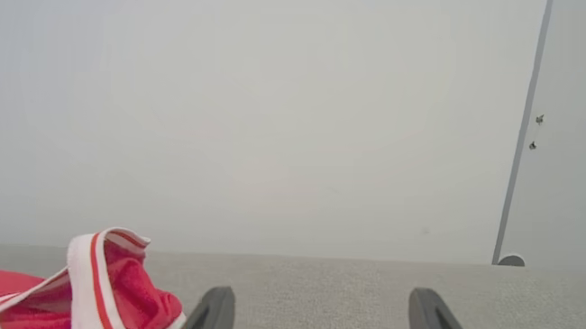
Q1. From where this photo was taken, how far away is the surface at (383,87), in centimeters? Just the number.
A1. 59.0

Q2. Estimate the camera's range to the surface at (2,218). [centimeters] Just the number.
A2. 69.1

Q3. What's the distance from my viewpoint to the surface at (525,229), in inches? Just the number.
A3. 26.6

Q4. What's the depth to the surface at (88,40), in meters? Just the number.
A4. 0.602

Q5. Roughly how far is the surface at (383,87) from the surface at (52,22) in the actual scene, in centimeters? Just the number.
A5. 42.5

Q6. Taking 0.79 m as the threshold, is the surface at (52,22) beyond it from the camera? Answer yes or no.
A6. No.

